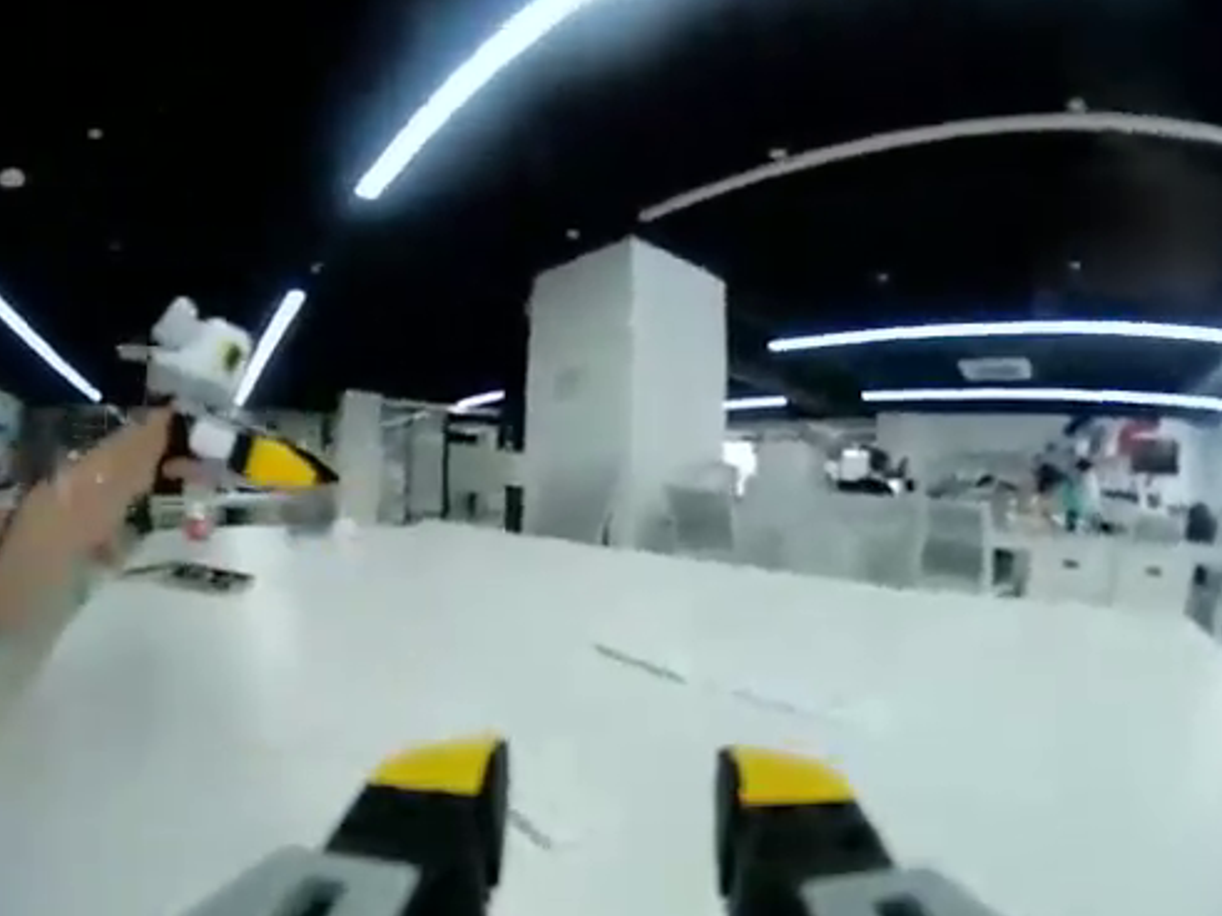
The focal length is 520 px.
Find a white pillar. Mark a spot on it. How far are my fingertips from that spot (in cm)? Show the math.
Where the fingertips would meet: at (644, 717), depth ~ 12.8 cm
White pillar: at (625, 384), depth ~ 277.5 cm
Forward = object depth - fingertip depth = 277.5 - 12.8 = 264.7 cm
Right of the fingertips ~ 12.4 cm
Down from the fingertips ~ -69.8 cm
Distance = sqrt(forward**2 + right**2 + down**2) = sqrt(264.7**2 + 12.4**2 + (-69.8)**2) = 274.0 cm
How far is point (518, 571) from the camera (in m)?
0.93
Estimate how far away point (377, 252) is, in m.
3.07
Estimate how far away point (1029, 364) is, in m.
3.53
